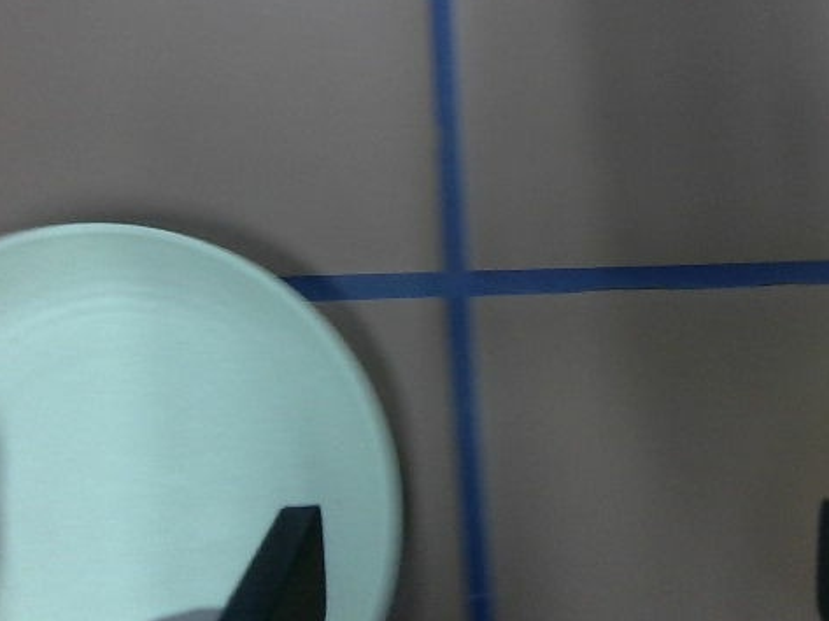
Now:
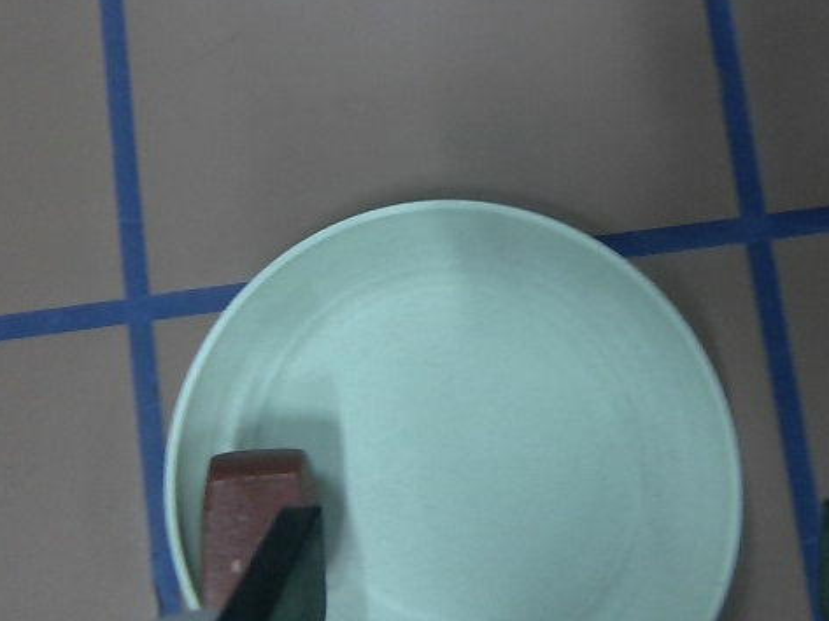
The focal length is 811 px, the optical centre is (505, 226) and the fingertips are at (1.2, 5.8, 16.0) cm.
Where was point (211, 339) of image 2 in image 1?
out of view
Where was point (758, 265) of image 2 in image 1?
[453, 319]
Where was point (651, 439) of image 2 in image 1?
[321, 484]
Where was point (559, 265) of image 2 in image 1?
[243, 301]
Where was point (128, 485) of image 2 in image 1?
out of view
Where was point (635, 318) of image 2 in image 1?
[312, 360]
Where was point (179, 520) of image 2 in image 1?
out of view
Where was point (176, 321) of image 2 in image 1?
out of view
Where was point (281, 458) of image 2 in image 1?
out of view
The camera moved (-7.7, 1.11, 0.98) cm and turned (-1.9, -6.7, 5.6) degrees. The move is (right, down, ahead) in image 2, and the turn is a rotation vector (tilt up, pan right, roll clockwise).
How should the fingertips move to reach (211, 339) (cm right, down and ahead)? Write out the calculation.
Match in image 1: out of view, so can't triangulate
Estimated depth: about 28.5 cm
Right of the camera = (x - centre x) * depth / focal length = (211 - 505) * 28.5 / 811 = -10.3 cm
Down from the camera = (y - centre y) * depth / focal length = (339 - 226) * 28.5 / 811 = 4.0 cm
From the fingertips = (right, down, depth) - fingertips = (-10.3, 4.0, 28.5) - (1.2, 5.8, 16.0) = (-11.5, -1.8, 12.5) cm
Between the fingers? no
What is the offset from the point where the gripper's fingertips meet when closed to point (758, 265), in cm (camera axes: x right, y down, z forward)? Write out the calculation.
Match in image 1: (453, 319)
Lens distortion: small
Corrected for the turn = (453, 319) rotated by (1.9, 6.7, -5.6) degrees = (556, 292)
Parallax in x = 556 - 758 = -202 px
Pixels from centre = 556 - 505 = 51 px
Depth = (focal length * move right - pixels from centre * move ahead) / parallax = (811 * (-7.7) - 51 * 0.98) / (-202) = (-6244.7 - 49.98) / (-202) = -6294.68 / (-202) = 31.2 cm
Right of the camera = (x - centre x) * depth / focal length = (758 - 505) * 31.2 / 811 = 9.7 cm
Down from the camera = (y - centre y) * depth / focal length = (265 - 226) * 31.2 / 811 = 1.5 cm
From the fingertips = (right, down, depth) - fingertips = (9.7, 1.5, 31.2) - (1.2, 5.8, 16.0) = (8.5, -4.3, 15.2) cm
Between the fingers? no
